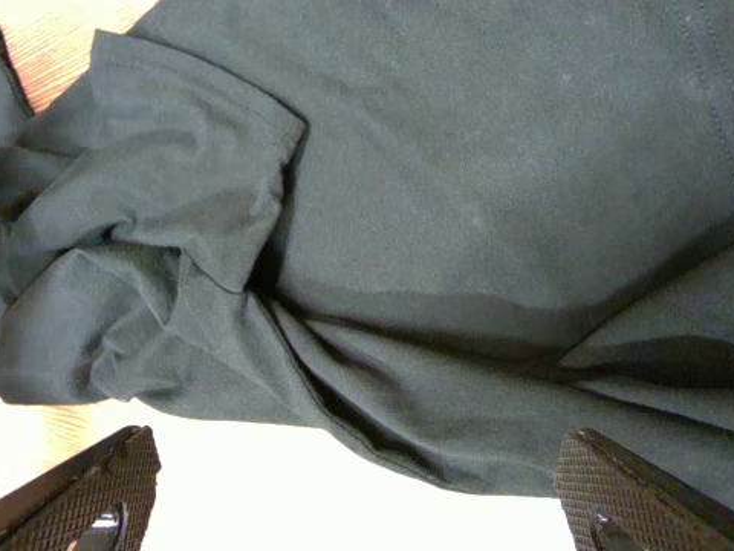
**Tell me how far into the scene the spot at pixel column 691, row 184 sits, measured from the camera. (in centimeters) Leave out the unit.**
17.5

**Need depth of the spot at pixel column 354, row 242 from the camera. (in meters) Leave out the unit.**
0.246

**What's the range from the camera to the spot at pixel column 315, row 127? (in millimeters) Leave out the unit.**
244

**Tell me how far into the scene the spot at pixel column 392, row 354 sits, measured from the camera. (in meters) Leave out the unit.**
0.237

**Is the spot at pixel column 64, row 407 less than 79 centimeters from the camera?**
yes

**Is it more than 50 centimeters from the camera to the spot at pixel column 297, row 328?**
no

